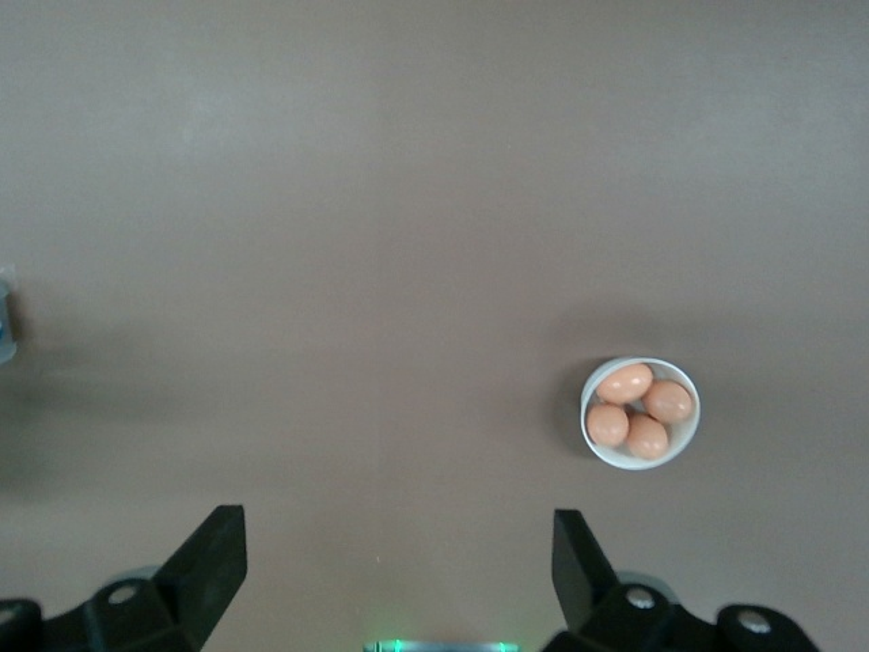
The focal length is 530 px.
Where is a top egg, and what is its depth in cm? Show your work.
Location: (629, 381)
Edges: (599, 395), (652, 374)
Apparent size = √((652 - 599)² + (395 - 374)²) = 57 px
Physical size ≈ 5.6 cm
Depth = focal length · physical size / apparent size = 530 · 5.6 / 57 = 52.1 cm
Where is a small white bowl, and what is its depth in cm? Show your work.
Location: (680, 431)
Edges: (640, 357), (640, 469)
Apparent size = 469 - 357 = 112 px
Physical size ≈ 11.5 cm
Depth = focal length · physical size / apparent size = 530 · 11.5 / 112 = 54.4 cm
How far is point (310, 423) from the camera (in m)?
0.578
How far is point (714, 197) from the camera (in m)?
0.516
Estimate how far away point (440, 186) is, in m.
0.514
